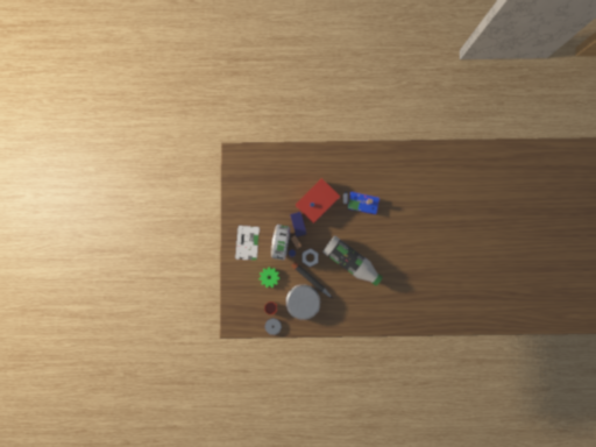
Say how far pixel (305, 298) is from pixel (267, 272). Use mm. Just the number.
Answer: 117
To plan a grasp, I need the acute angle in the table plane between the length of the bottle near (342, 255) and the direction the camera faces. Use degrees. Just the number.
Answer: 51
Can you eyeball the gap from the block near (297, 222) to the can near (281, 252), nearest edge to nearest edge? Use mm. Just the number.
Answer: 9
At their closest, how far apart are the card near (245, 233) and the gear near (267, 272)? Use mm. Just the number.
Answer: 30
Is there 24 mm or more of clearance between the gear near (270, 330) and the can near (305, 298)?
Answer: yes
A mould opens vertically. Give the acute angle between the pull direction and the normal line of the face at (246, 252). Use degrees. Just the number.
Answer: 0
